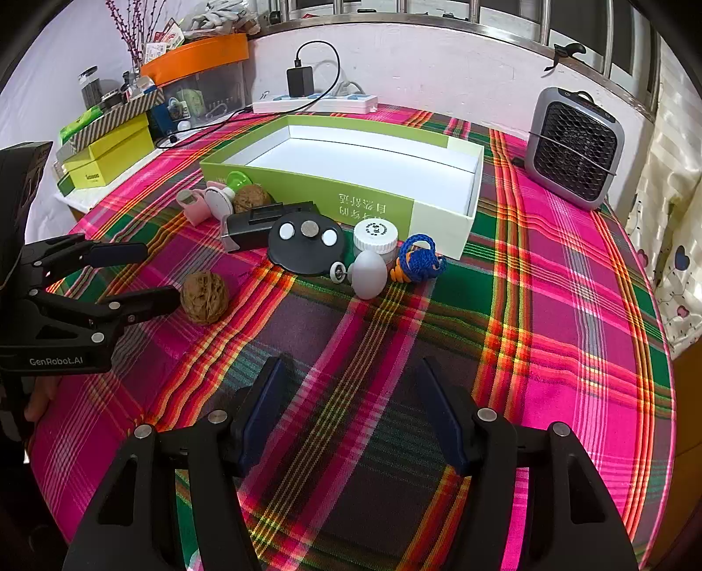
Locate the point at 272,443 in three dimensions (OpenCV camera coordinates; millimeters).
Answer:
(-34, 66, 103)

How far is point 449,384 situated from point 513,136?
0.529 metres

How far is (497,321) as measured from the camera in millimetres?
138

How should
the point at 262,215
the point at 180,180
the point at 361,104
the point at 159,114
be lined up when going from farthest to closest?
the point at 159,114
the point at 361,104
the point at 180,180
the point at 262,215

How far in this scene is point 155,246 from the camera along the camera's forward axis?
189 millimetres

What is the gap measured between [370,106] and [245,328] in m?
0.455

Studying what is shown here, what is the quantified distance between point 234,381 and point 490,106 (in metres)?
0.577

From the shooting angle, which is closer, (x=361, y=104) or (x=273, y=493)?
(x=273, y=493)

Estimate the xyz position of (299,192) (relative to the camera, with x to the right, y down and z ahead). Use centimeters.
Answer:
(-3.6, -7.4, 18.4)

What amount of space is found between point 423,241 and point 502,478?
0.441 feet

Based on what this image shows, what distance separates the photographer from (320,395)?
0.118m

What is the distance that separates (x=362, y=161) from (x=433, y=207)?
142mm

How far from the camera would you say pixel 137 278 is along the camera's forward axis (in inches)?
6.56

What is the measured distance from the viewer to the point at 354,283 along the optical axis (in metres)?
0.138

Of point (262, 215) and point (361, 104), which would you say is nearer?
point (262, 215)

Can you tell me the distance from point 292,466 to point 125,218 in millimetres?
322

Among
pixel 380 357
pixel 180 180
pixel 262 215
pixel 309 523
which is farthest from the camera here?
pixel 180 180

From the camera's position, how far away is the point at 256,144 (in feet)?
0.861

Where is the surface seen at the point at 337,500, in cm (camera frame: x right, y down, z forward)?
(-0.5, 8.5, 8.7)

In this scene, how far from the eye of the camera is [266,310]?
0.146 m

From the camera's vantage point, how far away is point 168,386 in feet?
0.381

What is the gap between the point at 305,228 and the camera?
5.90 inches

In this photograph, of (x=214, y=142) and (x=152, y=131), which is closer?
(x=214, y=142)
